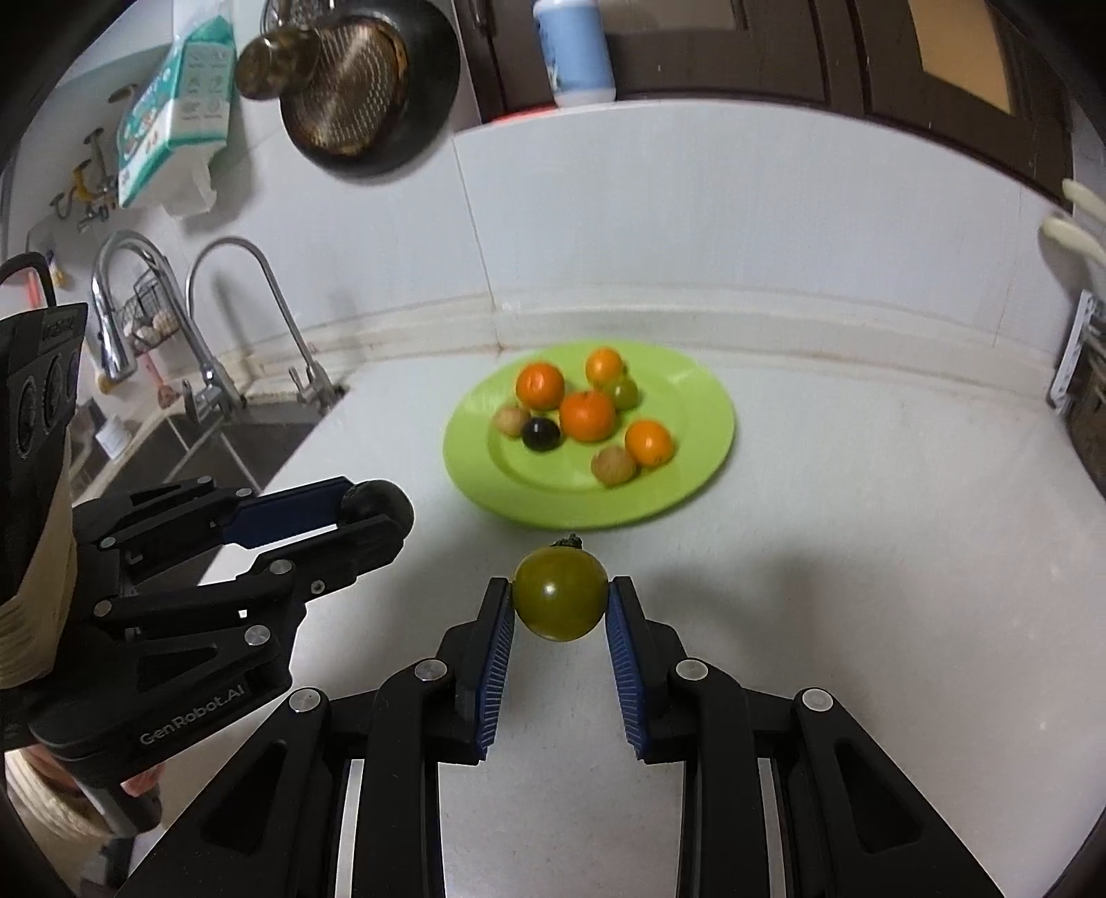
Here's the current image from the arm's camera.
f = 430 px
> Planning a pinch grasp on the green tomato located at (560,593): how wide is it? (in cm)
The physical width of the green tomato located at (560,593) comes out to 2.6 centimetres.
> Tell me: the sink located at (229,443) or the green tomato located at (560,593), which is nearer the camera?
Weighing the sink located at (229,443) against the green tomato located at (560,593) for camera distance, the nearer is the green tomato.
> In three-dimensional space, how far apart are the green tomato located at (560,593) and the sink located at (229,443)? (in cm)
The estimated distance from the sink located at (229,443) to the green tomato located at (560,593) is 72.2 centimetres.
